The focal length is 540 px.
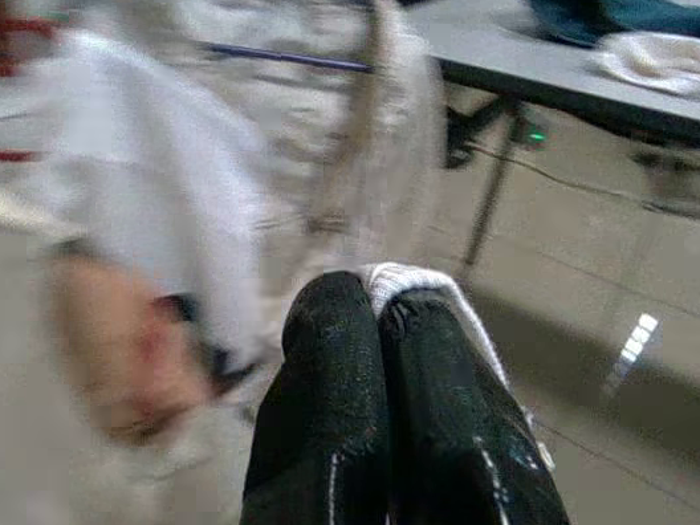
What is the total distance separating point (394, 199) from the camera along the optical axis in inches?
21.48

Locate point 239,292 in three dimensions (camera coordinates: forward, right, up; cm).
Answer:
(38.8, -8.1, -2.2)

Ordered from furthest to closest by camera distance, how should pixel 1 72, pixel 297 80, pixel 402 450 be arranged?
pixel 297 80, pixel 1 72, pixel 402 450

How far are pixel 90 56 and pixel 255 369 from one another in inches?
10.32

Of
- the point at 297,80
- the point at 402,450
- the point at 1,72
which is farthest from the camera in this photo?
the point at 297,80

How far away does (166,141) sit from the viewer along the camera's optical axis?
0.330 metres

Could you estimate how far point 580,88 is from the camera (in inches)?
21.37

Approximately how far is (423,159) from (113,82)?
1.019ft

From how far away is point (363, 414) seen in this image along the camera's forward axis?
6.1cm

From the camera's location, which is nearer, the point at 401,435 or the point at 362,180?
the point at 401,435

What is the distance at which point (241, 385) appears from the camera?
1.484 feet

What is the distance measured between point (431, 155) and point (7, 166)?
0.369m

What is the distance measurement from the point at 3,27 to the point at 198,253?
0.175 metres

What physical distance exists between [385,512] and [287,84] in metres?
0.449

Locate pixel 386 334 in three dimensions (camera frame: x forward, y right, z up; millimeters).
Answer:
(76, 5, -10)

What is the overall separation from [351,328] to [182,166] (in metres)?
0.296

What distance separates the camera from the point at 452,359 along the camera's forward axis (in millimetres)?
68

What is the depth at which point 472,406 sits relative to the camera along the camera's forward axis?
62 mm

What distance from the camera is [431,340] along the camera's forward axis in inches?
2.79

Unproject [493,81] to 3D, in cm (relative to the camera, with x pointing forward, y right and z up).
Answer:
(57.0, 15.1, 19.1)

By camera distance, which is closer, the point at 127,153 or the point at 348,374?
the point at 348,374

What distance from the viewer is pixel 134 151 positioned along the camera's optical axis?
1.073 ft

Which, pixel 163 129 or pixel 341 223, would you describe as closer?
pixel 163 129
